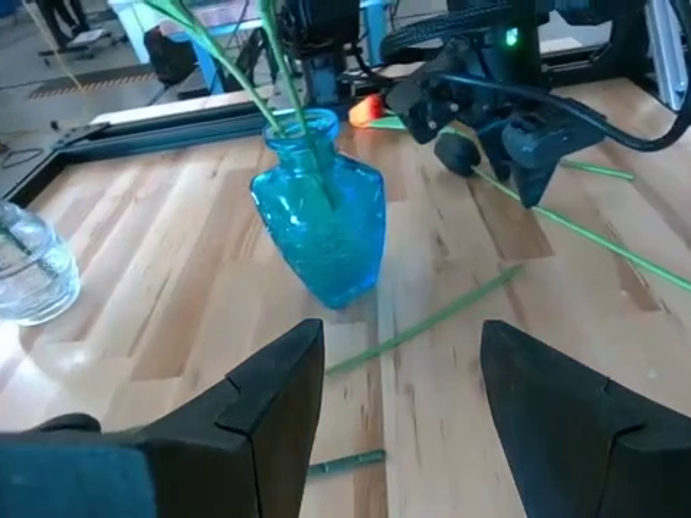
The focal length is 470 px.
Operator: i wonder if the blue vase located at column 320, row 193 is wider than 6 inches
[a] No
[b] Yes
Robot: [a]
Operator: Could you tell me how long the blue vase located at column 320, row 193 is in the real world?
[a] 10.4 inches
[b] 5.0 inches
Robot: [b]
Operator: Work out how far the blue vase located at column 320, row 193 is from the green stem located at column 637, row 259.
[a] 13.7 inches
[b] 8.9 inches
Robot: [b]
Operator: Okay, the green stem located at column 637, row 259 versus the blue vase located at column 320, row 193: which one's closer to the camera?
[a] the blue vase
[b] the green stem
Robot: [a]
